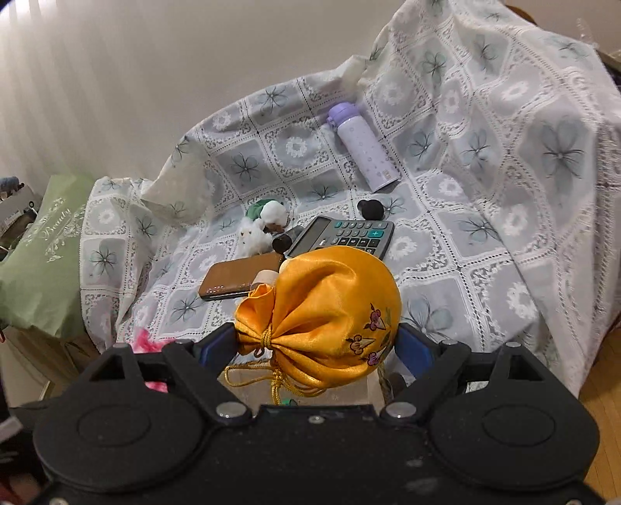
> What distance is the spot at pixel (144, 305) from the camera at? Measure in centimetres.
50.0 centimetres
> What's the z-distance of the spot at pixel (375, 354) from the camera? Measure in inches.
4.7 inches
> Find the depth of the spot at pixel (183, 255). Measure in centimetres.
61.0 centimetres
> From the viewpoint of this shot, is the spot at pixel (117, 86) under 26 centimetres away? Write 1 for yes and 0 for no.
0
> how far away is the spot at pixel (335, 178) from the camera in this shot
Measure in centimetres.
58.8 centimetres
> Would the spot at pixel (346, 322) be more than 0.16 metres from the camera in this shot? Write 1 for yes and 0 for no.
0
